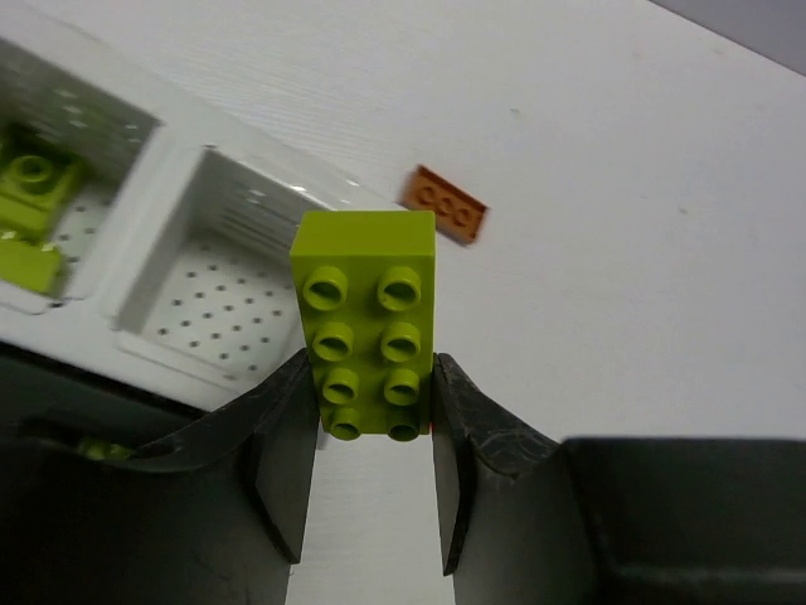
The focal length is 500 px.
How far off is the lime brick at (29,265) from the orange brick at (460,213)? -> 268 millimetres
